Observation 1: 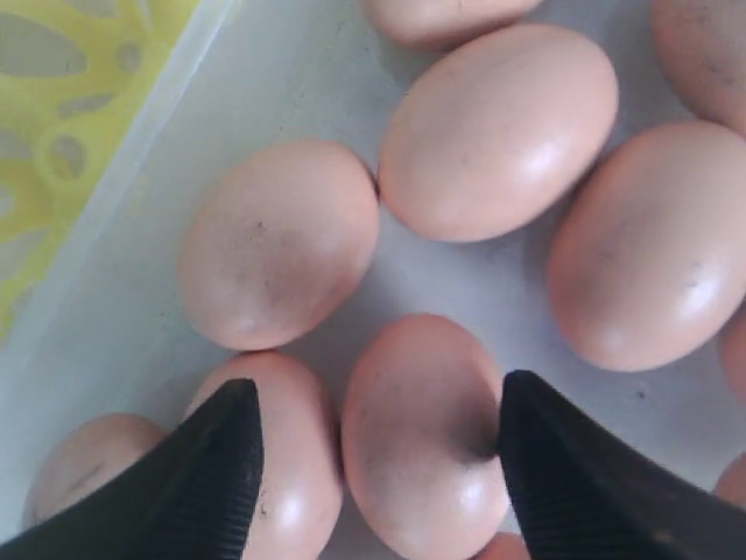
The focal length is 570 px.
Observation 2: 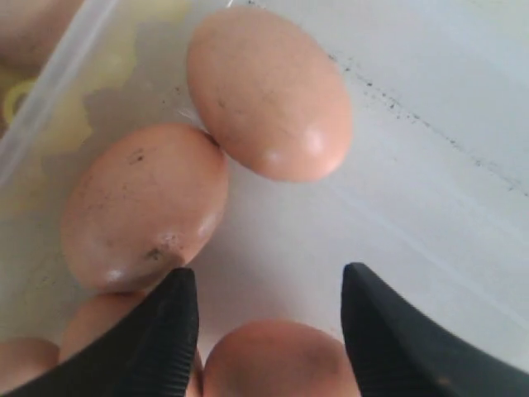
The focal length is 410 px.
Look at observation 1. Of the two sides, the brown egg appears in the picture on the right.
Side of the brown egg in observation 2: left.
